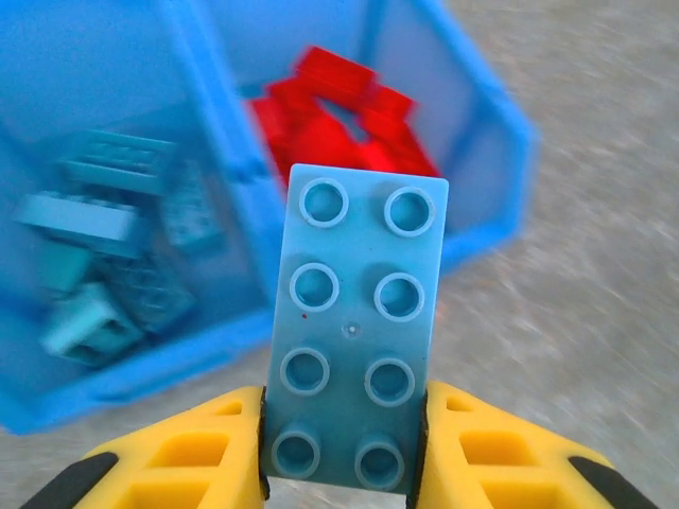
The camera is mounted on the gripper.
[request] Depth check: which is nearer the camera, the blue brick at (364, 230) or the blue lego at (111, 228)?
[reply] That's the blue brick.
[request] Quick one: is the blue brick at (364, 230) under 5.9 cm wide? Answer yes or no.
[reply] yes
[request] I'd like the real length of the blue brick at (364, 230), please. (Unit: centimeters)
[reply] 6.2 cm end to end.
